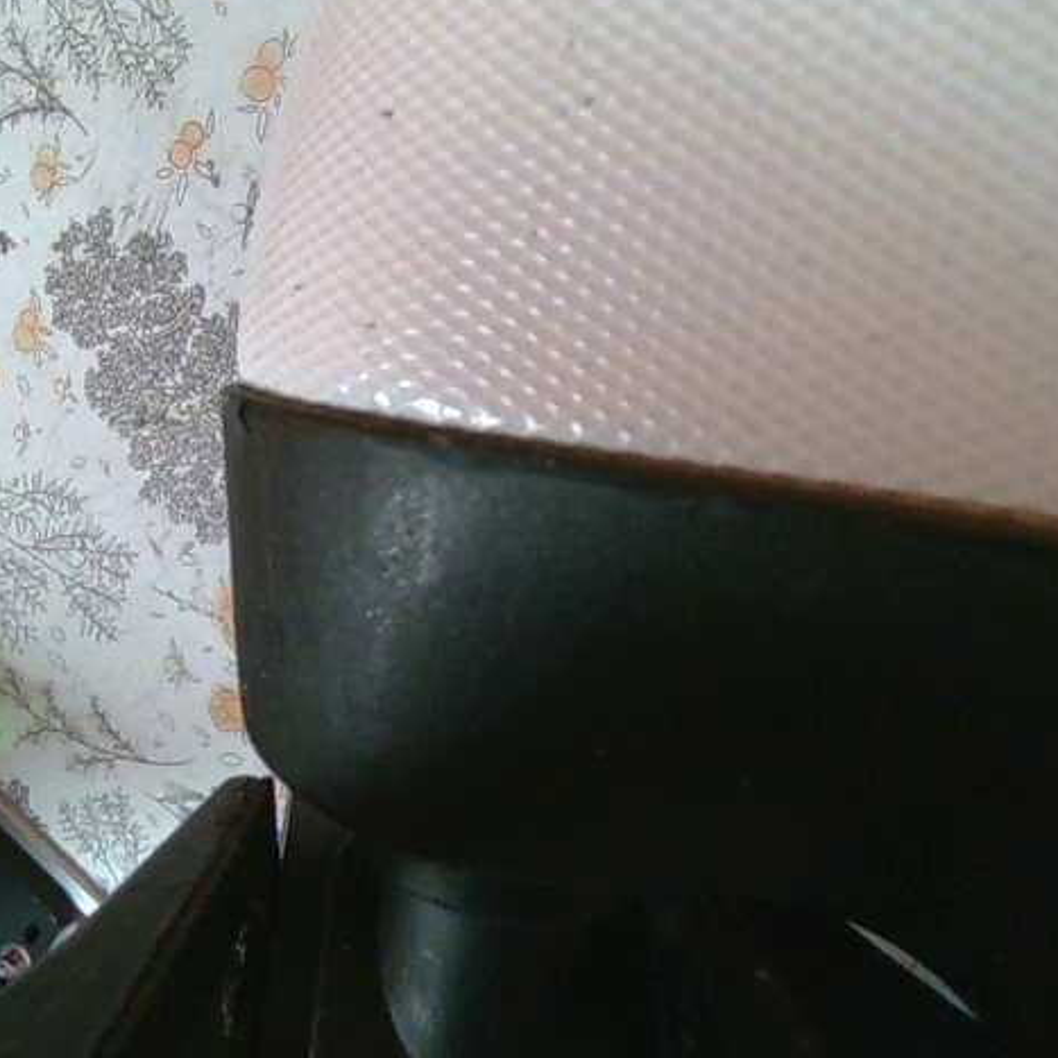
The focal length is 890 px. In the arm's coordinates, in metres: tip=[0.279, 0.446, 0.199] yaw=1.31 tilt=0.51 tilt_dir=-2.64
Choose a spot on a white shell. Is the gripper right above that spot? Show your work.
White shell: at (723, 200)
Where the gripper would land: (663, 563)
Error right in the image ~ 0.029 m
Error up in the image ~ 0.054 m
Image right, in the arm's axes = (cos(yaw), sin(yaw)) = (cos(1.31), sin(1.31)) = (0.258, 0.966)
Image up, in the arm's axes = (-sin(yaw), cos(yaw)) = (-0.966, 0.258)
Move = error right * image right + error up * image up = 0.029 * (0.258, 0.966) + 0.054 * (-0.966, 0.258) = (-0.045, 0.042) m
Goal = tip + move = (0.279, 0.446) + (-0.045, 0.042) = (0.234, 0.488) m
Distance to move = sqrt((-0.045)**2 + 0.042**2) = 0.062 m
Lined up (within 0.02 m)? 0.062 >= 0.02, so no
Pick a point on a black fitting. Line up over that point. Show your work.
Black fitting: at (655, 651)
Where the gripper would land: (663, 563)
Error right in the image ~ 0.026 m
Error up in the image ~ 0.030 m (measured in the arm's xy plane; from this camera angle, the point appears below the landing spot)
Image right, in the arm's axes = (cos(yaw), sin(yaw)) = (cos(1.31), sin(1.31)) = (0.258, 0.966)
Image up, in the arm's axes = (-sin(yaw), cos(yaw)) = (-0.966, 0.258)
Move = error right * image right + error up * image up = 0.026 * (0.258, 0.966) + 0.030 * (-0.966, 0.258) = (-0.022, 0.033) m
Goal = tip + move = (0.279, 0.446) + (-0.022, 0.033) = (0.257, 0.479) m
Distance to move = sqrt((-0.022)**2 + 0.033**2) = 0.040 m
Lined up before moving (within 0.02 m)? 0.040 >= 0.02, so no
